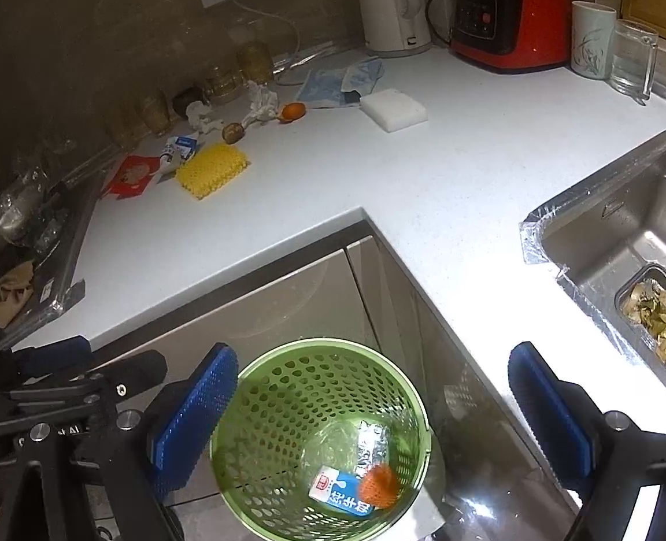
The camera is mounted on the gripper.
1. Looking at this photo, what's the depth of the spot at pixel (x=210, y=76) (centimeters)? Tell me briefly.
The distance from the camera to the spot at pixel (x=210, y=76) is 66 centimeters.
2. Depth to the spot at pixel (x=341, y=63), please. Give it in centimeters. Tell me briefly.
In camera coordinates, the spot at pixel (x=341, y=63) has a depth of 68 centimeters.
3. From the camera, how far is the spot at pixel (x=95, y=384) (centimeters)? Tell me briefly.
The distance from the camera to the spot at pixel (x=95, y=384) is 12 centimeters.
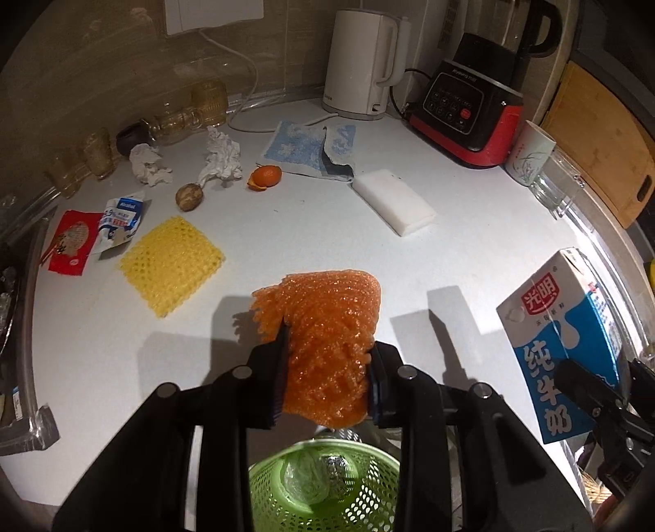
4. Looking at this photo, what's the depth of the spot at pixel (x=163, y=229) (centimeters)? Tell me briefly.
The distance from the camera to the spot at pixel (x=163, y=229) is 23 centimeters.
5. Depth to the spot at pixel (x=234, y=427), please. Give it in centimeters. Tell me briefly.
In camera coordinates, the spot at pixel (x=234, y=427) has a depth of 5 centimeters.
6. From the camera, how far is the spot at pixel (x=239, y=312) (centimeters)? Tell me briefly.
The distance from the camera to the spot at pixel (x=239, y=312) is 21 centimeters.
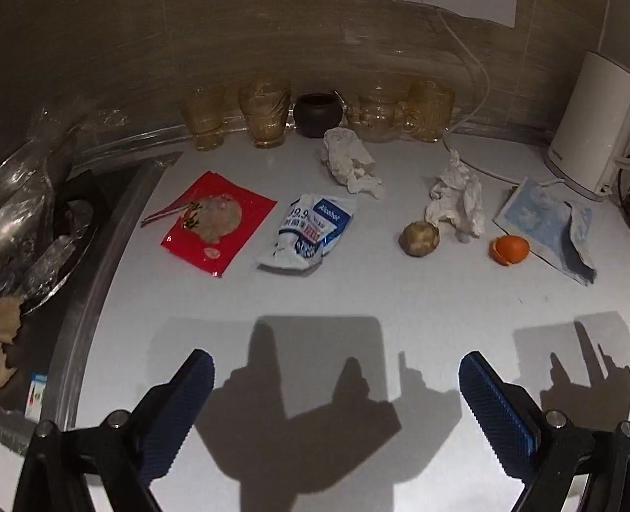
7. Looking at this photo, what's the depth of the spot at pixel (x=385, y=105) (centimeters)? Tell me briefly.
The distance from the camera to the spot at pixel (x=385, y=105) is 40 centimeters.
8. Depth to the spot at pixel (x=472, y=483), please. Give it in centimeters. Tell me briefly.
In camera coordinates, the spot at pixel (x=472, y=483) has a depth of 14 centimeters.
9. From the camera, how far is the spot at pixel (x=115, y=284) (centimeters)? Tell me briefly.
The distance from the camera to the spot at pixel (x=115, y=284) is 26 centimeters.
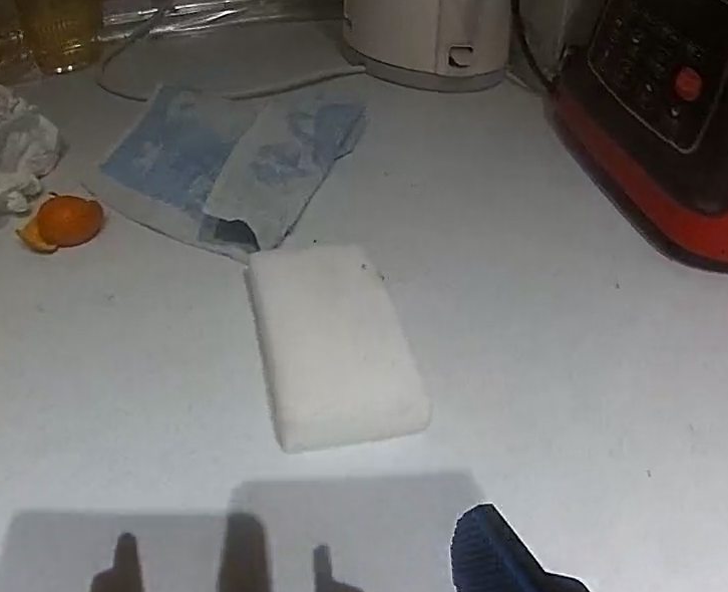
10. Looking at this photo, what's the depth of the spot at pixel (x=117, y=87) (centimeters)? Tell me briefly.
The distance from the camera to the spot at pixel (x=117, y=87) is 45 centimeters.
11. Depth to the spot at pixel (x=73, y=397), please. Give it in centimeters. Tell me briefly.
In camera coordinates, the spot at pixel (x=73, y=397) has a depth of 24 centimeters.
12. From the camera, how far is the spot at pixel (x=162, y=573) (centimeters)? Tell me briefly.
The distance from the camera to the spot at pixel (x=162, y=573) is 19 centimeters.
